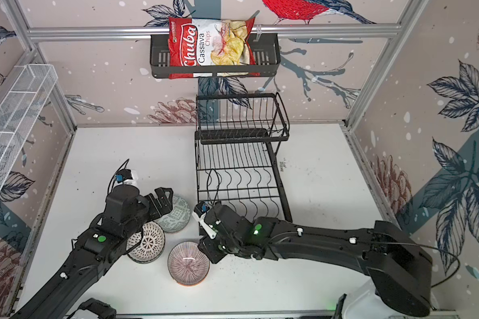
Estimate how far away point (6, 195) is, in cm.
87.0
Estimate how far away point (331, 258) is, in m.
0.500
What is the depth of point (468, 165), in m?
0.725
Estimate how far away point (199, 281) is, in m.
0.779
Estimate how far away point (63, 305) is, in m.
0.476
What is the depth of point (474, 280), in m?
0.721
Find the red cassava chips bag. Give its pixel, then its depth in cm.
(192, 42), 88.3 cm
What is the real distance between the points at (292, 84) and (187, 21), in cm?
49.9
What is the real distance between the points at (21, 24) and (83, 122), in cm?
45.2
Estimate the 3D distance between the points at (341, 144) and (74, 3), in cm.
109.1
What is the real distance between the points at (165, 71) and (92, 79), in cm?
33.6
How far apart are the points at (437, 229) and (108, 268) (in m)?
0.892
